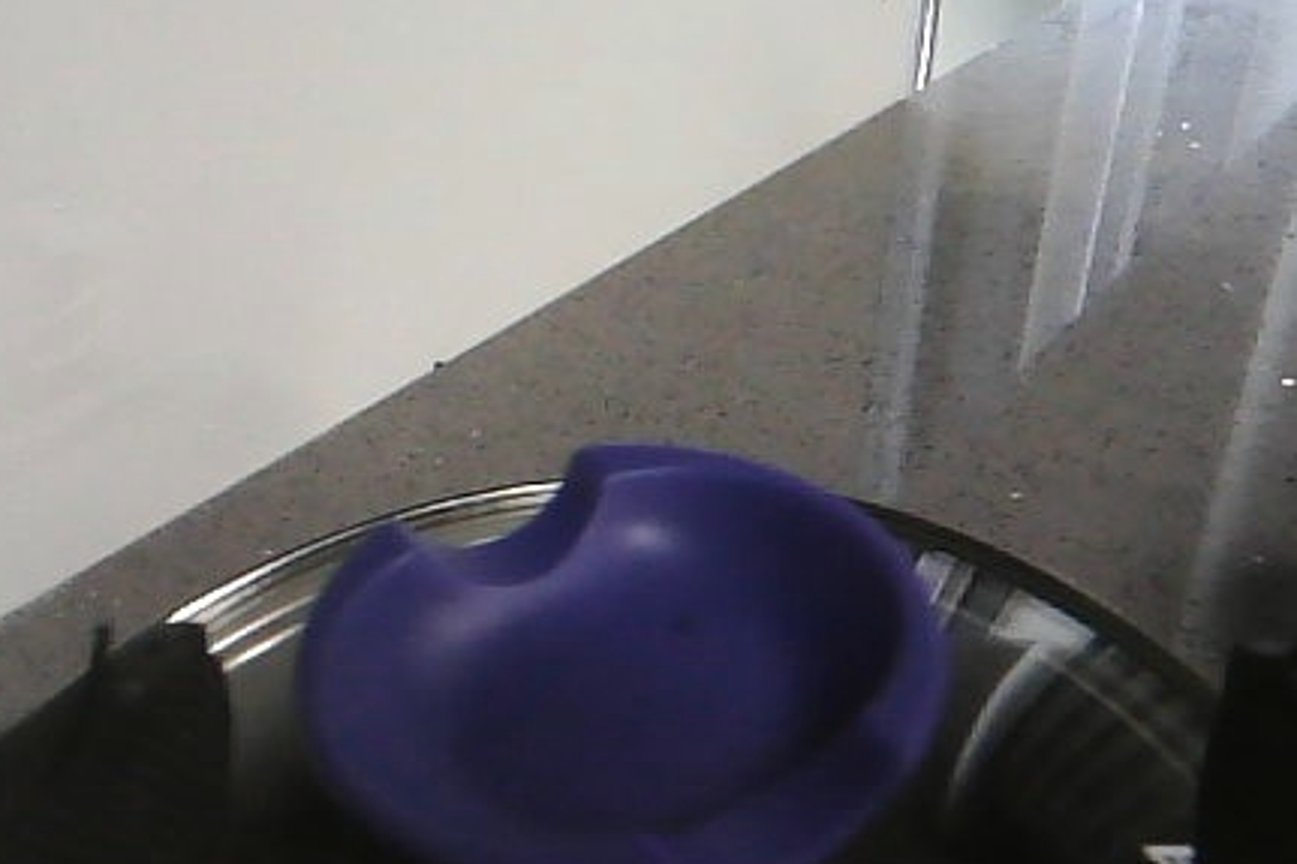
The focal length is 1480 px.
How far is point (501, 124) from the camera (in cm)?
52.6
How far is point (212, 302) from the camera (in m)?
0.438
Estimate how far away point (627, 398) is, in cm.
52.8
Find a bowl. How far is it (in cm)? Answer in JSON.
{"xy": [639, 705], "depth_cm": 20.0}
